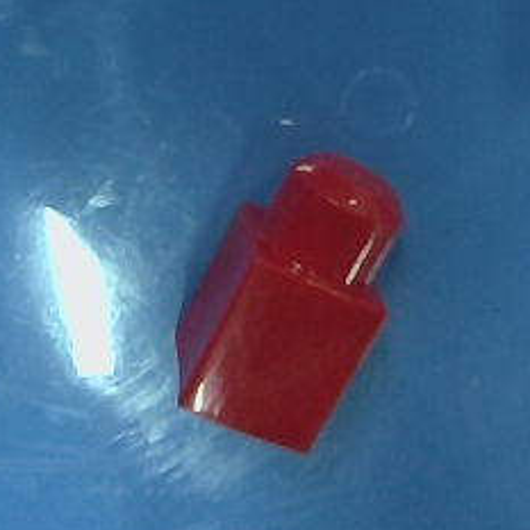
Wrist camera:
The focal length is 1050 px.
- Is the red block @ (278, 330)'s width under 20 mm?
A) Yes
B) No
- B) No
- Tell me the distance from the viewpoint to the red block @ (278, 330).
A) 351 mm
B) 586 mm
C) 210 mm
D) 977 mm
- C) 210 mm
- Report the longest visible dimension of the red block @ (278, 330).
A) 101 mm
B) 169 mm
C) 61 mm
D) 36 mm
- C) 61 mm
